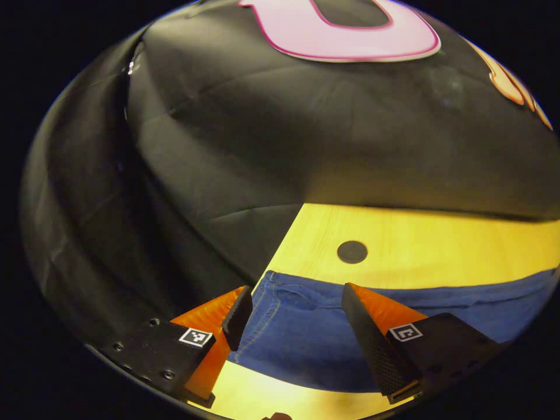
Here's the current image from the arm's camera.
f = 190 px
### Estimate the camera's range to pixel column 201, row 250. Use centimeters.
51.1

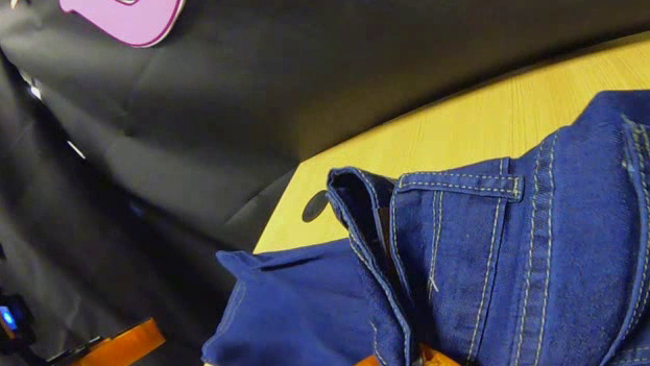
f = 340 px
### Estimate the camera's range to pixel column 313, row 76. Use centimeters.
40.8

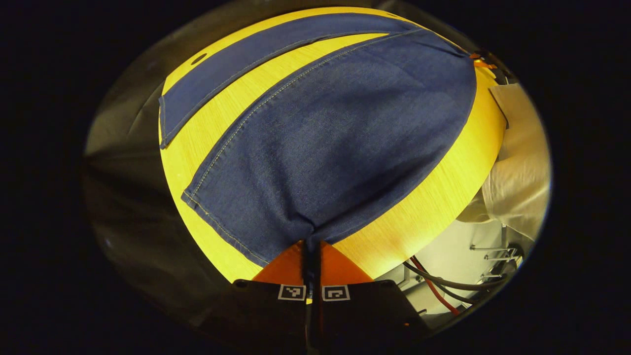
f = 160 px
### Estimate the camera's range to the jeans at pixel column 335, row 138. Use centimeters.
13.4

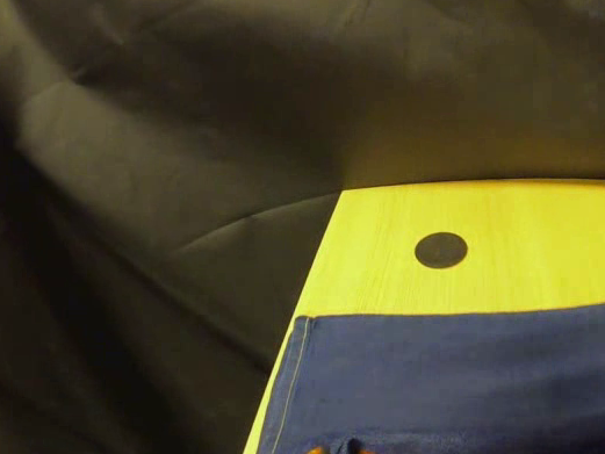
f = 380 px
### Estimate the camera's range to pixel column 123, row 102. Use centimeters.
34.0

